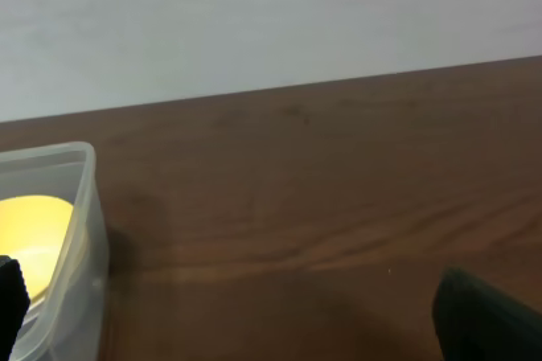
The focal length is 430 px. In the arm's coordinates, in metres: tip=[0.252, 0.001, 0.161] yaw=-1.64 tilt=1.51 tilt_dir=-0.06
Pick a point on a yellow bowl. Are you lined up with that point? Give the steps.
Yellow bowl: at (17, 228)
Where the gripper would land if lowered vertically: below the picture
Gap right in the picture ≈ -0.177 m
Gap up in the picture ≈ 0.187 m
Picture right, in the arm's axes = (cos(yaw), sin(yaw)) = (cos(-1.64), sin(-1.64)) = (-0.069, -0.998)
Picture up, in the arm's axes = (-sin(yaw), cos(yaw)) = (0.998, -0.069)
Move = gap right · picture right + gap up · picture up = -0.177 · (-0.069, -0.998) + 0.187 · (0.998, -0.069) = (0.199, 0.164) m
Target = tip + move = (0.252, 0.001) + (0.199, 0.164) = (0.451, 0.165) m
Length of the move = √(0.199² + 0.164²) = 0.258 m
Lined up (within 0.02 m)? 0.258 ≥ 0.02, so no
